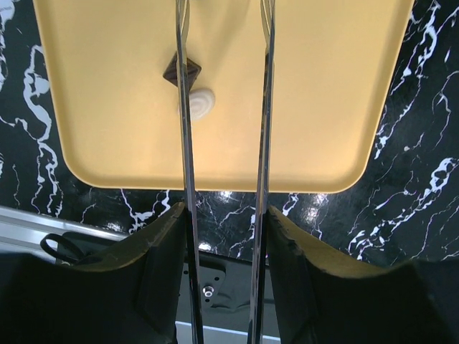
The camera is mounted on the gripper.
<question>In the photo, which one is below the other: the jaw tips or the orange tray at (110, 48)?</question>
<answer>the jaw tips</answer>
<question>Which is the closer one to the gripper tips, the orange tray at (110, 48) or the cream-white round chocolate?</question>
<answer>cream-white round chocolate</answer>
